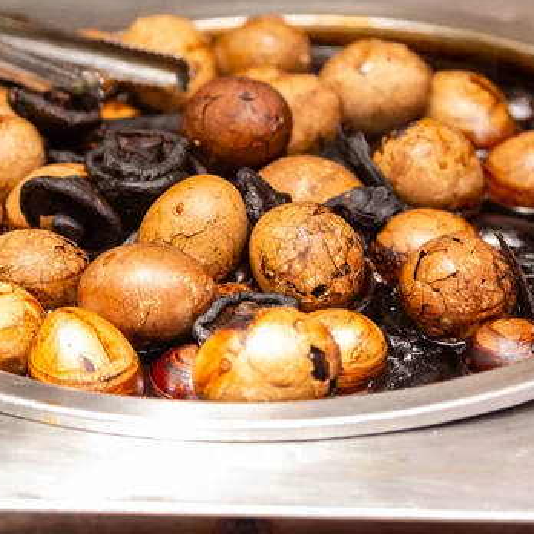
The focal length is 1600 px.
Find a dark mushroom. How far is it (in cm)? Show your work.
Pixel: (137, 168)
Endpoints: (105, 197), (175, 134)
Size in pixels = sqrt((175 - 105)^2 + (197 - 134)^2) = 94 px
Actual size: about 3.9 cm
Distance from the camera = focal length * actual size / size in pixels = 1600 * 3.9 / 94 = 66.4 cm
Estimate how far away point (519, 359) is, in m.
0.58
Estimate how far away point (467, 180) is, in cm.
68.7
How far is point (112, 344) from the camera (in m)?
0.57
